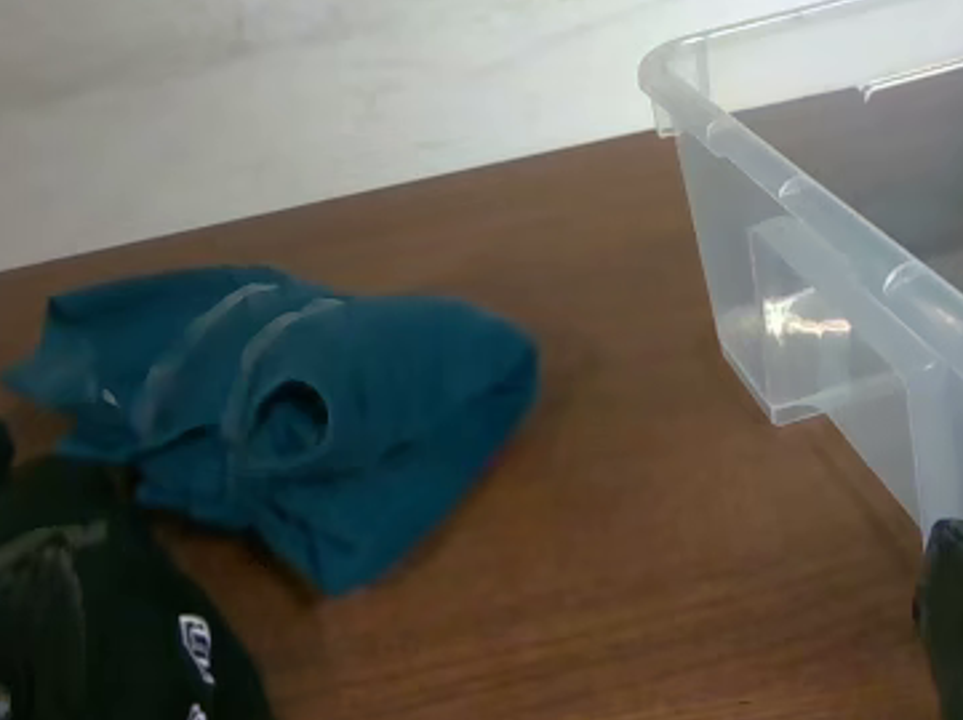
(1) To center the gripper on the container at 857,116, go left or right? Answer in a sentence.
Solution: The side of the gripper that the container at 857,116 is on is the right.
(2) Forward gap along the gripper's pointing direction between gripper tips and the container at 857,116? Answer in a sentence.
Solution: The approach-axis offset between the TCP and the container at 857,116 is 11 in.
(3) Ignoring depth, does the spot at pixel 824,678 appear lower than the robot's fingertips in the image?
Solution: Yes.
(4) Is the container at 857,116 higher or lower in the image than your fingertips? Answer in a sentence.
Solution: The container at 857,116 is higher in the image.
